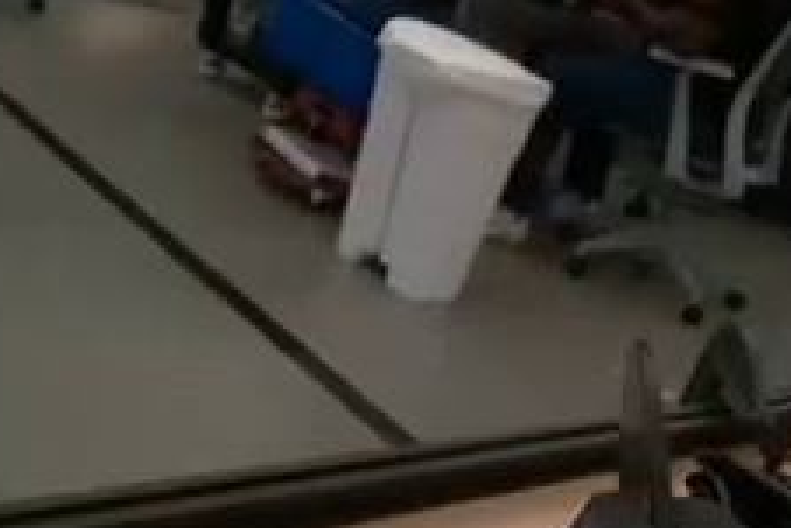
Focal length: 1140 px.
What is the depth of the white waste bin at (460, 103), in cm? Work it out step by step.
True span ~ 37.9 cm
Edges: (366, 135), (500, 196)
Span in pixels = sqrt((500 - 366)**2 + (196 - 135)**2) = 147 px
Depth = focal length * true span / span in pixels = 1140 * 37.9 / 147 = 293.9 cm
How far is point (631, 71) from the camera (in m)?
3.35
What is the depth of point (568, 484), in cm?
52.5
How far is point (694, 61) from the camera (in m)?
3.25
